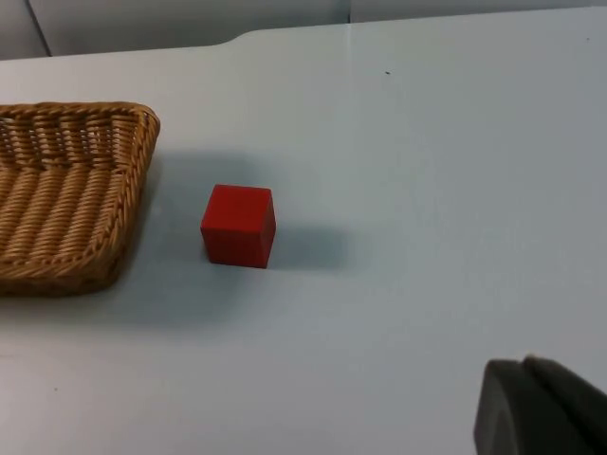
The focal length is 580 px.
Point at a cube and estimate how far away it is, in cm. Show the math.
Location: (238, 227)
Opposite edges: (234, 264), (242, 186)
Size in pixels = sqrt((242 - 234)^2 + (264 - 186)^2) = 78 px
Actual size ≈ 6.5 cm
Distance from the camera = focal length * actual size / size in pixels = 580 * 6.5 / 78 = 48.3 cm
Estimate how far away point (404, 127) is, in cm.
59.6
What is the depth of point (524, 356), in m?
0.415
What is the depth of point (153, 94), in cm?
66.0
